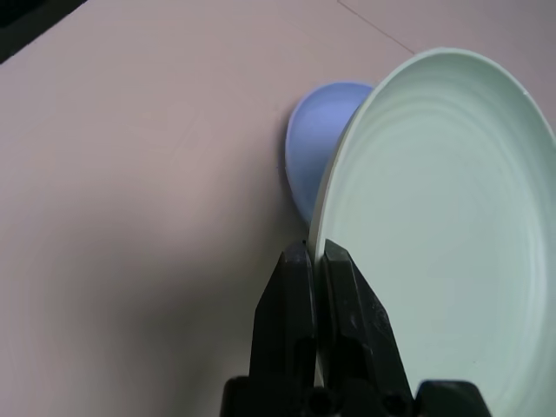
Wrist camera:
Prompt: Checking: how far is the spot at pixel column 293, row 349 from my camera right now?
Response: 7.0 centimeters

Prompt: Checking: how far is the spot at pixel column 116, row 101 from my camera right now?
Response: 23.2 centimeters

Prompt: Checking: how far is the spot at pixel column 409, row 307 from my camera right now?
Response: 15.3 centimeters

